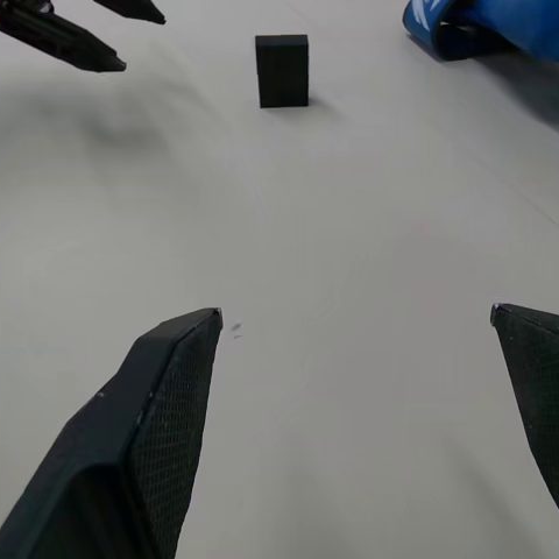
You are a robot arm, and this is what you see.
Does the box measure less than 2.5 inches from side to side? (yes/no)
yes
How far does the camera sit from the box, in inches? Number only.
14.1
